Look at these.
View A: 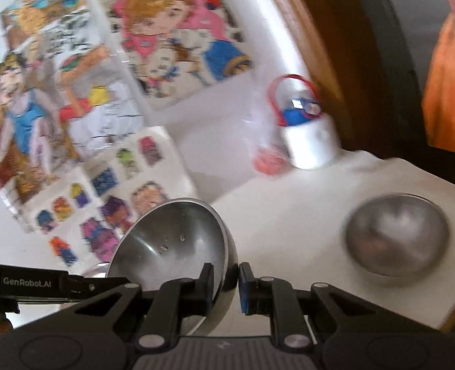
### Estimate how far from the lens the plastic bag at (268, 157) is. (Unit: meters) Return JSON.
{"answer_m": 0.511}

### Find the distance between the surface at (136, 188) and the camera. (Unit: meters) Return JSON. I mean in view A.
{"answer_m": 0.503}

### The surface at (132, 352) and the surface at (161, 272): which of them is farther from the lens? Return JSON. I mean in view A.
{"answer": "surface at (161, 272)"}

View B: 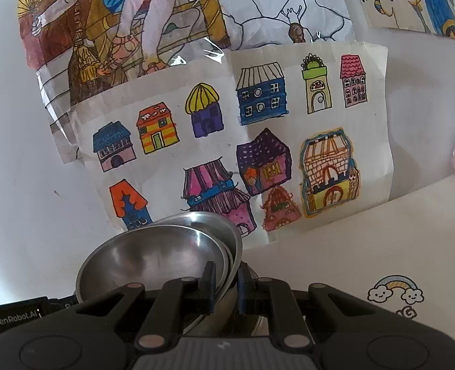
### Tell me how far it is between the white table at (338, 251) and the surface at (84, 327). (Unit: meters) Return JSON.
{"answer_m": 0.264}

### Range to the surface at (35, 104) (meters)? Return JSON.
{"answer_m": 0.218}

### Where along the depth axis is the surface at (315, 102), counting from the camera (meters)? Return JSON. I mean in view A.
{"answer_m": 0.441}

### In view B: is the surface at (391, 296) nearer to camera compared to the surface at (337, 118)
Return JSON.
{"answer": true}

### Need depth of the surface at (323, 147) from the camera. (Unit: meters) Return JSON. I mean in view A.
{"answer_m": 0.467}

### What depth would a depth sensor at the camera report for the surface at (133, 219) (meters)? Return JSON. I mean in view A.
{"answer_m": 0.512}

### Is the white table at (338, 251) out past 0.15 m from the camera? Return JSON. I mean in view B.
{"answer": true}

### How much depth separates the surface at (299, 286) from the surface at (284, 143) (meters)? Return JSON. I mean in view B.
{"answer_m": 0.042}

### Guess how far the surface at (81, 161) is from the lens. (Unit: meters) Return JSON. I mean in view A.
{"answer_m": 0.445}

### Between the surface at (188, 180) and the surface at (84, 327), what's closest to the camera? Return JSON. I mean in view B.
{"answer": "surface at (84, 327)"}

